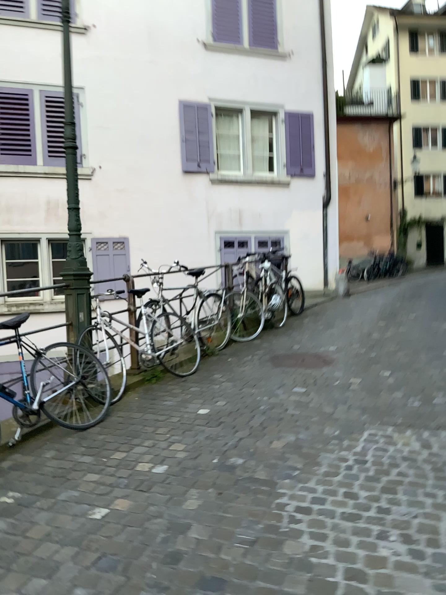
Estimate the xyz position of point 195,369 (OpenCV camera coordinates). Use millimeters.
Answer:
(-269, 784, 4957)

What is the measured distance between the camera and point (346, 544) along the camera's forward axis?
82.8 inches

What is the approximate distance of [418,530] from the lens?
7.16 feet

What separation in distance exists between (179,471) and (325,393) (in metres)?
1.71

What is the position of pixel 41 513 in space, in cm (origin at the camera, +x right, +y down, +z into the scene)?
(-87, 107, 239)

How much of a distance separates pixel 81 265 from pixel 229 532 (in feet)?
8.36

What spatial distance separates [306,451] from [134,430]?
1.19 metres

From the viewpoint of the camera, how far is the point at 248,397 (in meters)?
4.05

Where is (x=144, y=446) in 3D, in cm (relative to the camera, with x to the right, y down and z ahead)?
(-49, 98, 315)

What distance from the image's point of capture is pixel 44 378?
3.38 meters

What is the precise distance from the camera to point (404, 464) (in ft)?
9.16

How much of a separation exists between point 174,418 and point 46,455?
3.06 feet

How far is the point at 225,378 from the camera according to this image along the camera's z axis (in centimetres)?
461

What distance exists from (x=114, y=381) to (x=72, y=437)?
1.15 meters

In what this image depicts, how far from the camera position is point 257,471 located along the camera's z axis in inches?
109

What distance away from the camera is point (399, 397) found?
12.9 feet

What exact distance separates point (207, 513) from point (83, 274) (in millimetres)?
2325

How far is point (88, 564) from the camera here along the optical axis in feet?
6.57
